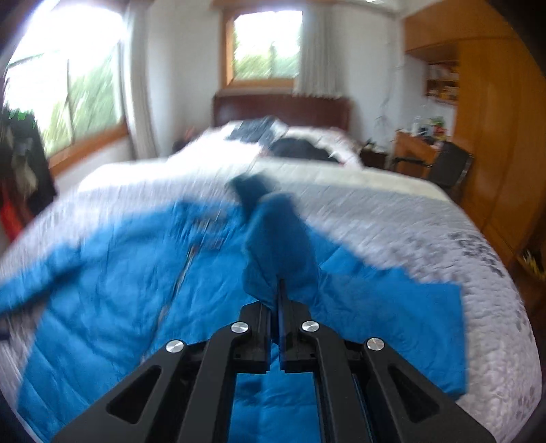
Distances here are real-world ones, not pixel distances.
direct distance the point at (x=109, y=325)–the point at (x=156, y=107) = 9 feet.
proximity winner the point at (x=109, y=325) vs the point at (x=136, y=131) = The point at (x=109, y=325).
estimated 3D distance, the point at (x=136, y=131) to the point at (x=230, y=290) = 7 feet.
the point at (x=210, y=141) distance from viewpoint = 7 feet.
